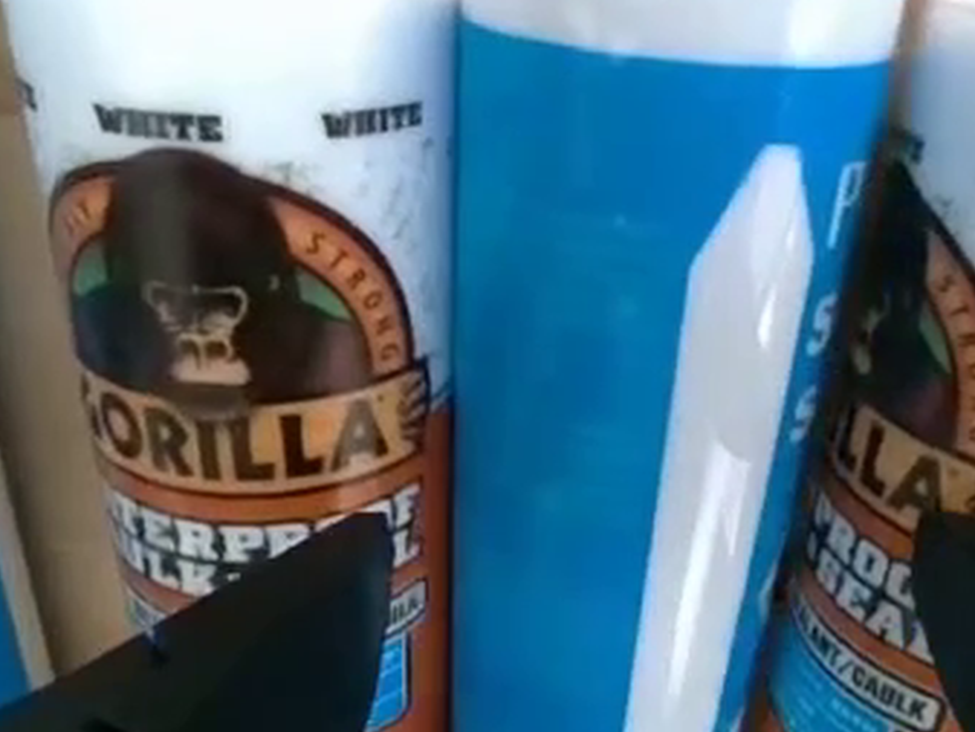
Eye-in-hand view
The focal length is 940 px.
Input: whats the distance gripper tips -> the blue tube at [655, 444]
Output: From the fingertips, the distance to the blue tube at [655, 444] comes to 0.013 m.
